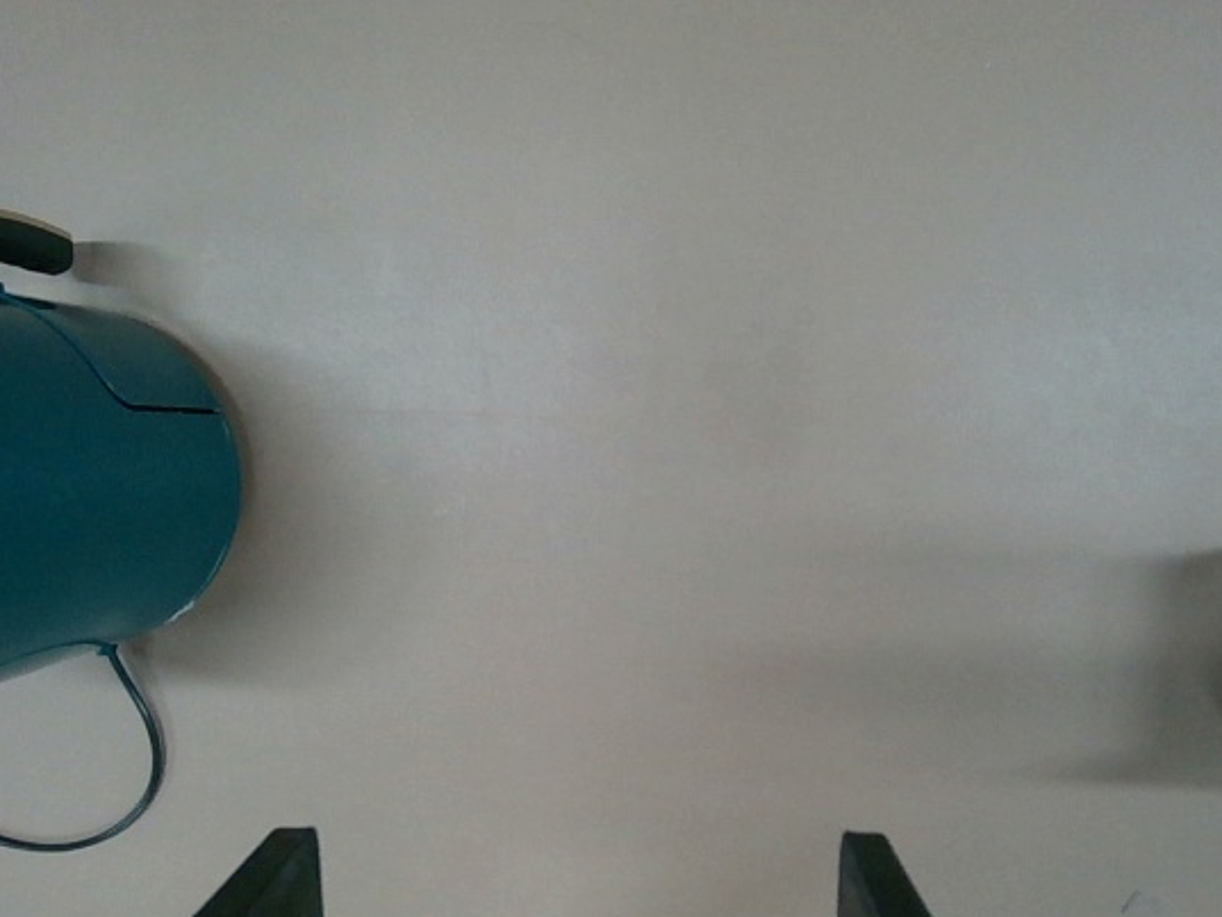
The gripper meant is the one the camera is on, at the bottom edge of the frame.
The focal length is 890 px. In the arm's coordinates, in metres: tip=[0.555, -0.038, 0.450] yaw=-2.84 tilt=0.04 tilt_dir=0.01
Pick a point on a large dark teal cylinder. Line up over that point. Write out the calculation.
Large dark teal cylinder: at (69, 476)
Going straight down, the gripper lands at: (644, 594)
Offset right in the image ≈ -0.286 m
Offset up in the image ≈ 0.088 m
Image right, in the arm's axes = (cos(yaw), sin(yaw)) = (cos(-2.84), sin(-2.84)) = (-0.955, -0.297)
Image up, in the arm's axes = (-sin(yaw), cos(yaw)) = (0.297, -0.955)
Move = offset right × image right + offset up × image up = -0.286 × (-0.955, -0.297) + 0.088 × (0.297, -0.955) = (0.299, 0.001) m
Target = tip + move = (0.555, -0.038) + (0.299, 0.001) = (0.854, -0.037) m
Distance to move = √(0.299² + 0.001²) = 0.299 m
Lined up before moving (within 0.02 m)? 0.299 ≥ 0.02, so no
